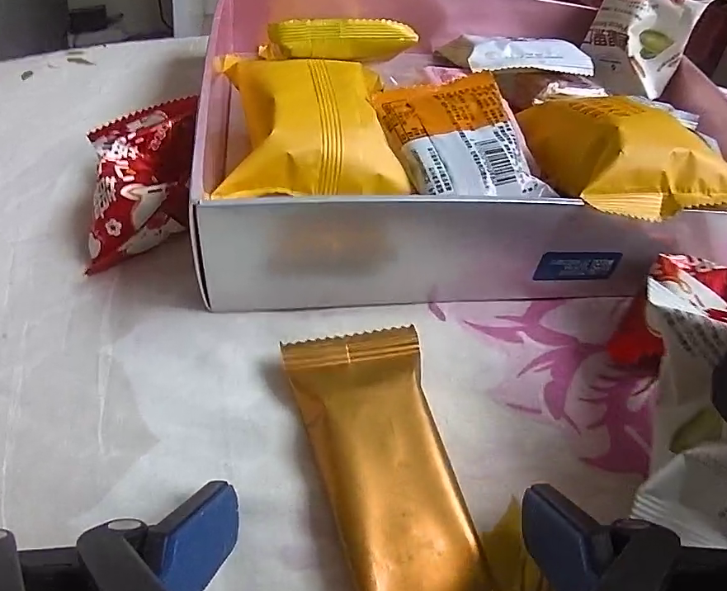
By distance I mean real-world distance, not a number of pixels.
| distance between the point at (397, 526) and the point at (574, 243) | 4.2 inches. |
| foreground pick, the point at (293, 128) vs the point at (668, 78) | The point at (293, 128). |
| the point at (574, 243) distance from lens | 7.6 inches. |
